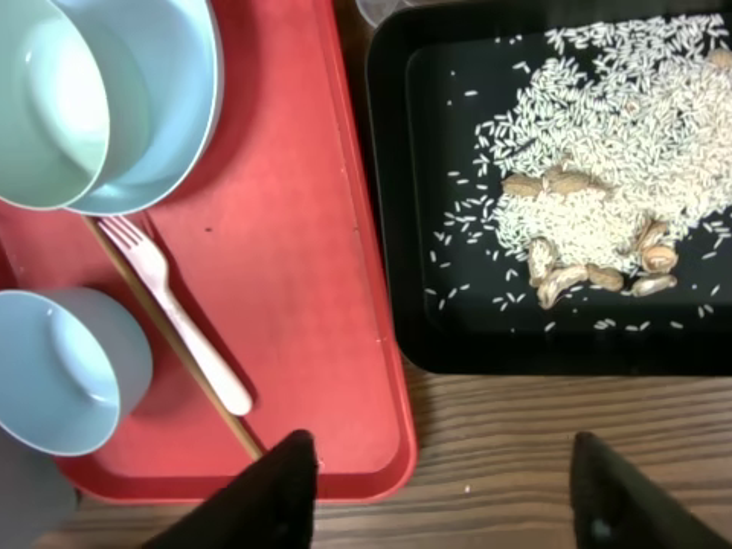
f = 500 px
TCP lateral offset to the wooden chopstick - Left 21.8 centimeters
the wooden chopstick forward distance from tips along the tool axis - 23.1 centimeters
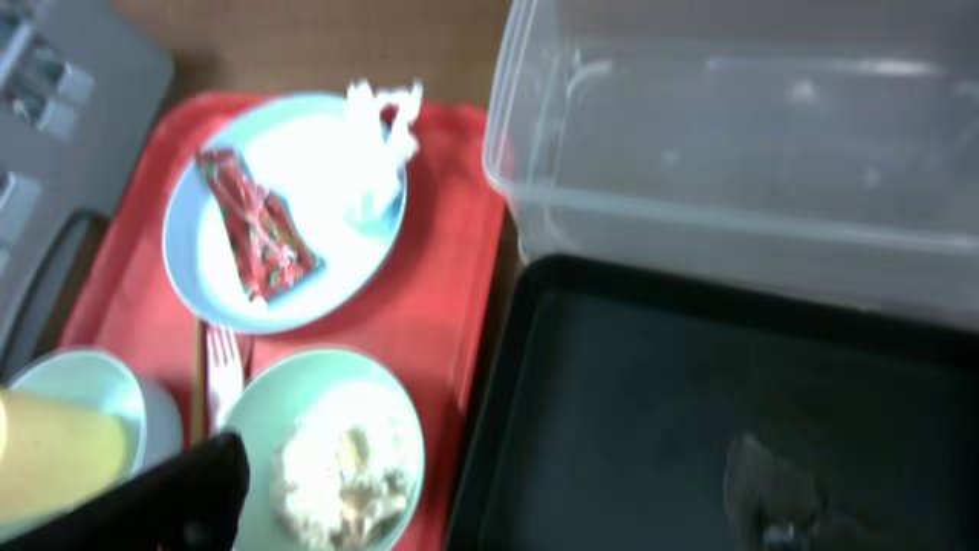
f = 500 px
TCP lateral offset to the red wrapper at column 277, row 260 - Left 14.4 centimeters
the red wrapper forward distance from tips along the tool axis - 24.1 centimeters
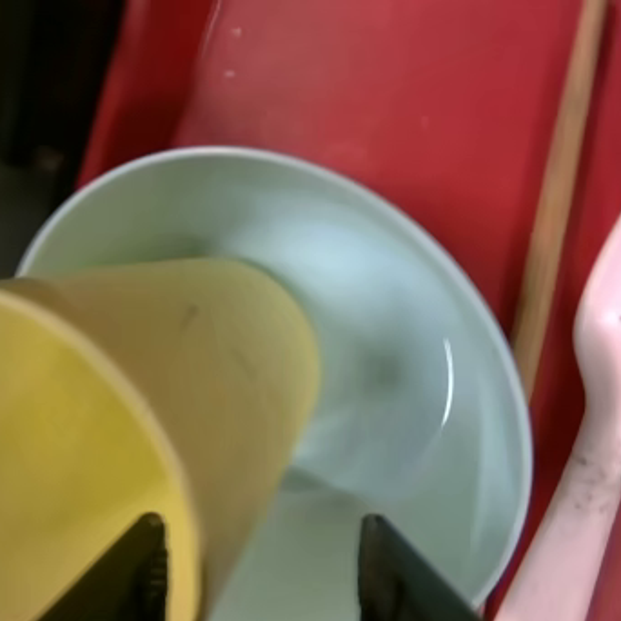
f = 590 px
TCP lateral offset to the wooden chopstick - Right 6.3 centimeters
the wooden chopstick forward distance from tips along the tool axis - 5.5 centimeters
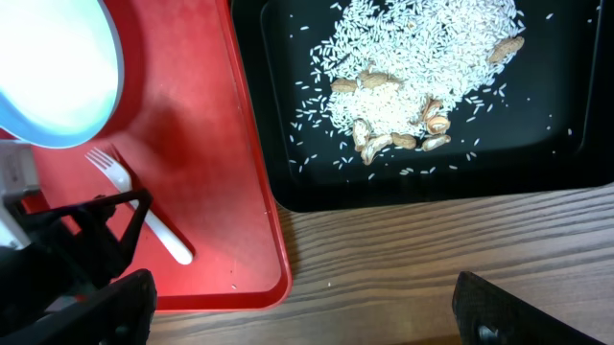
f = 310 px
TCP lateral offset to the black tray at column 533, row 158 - Right 19.3 centimeters
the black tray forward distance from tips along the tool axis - 17.1 centimeters
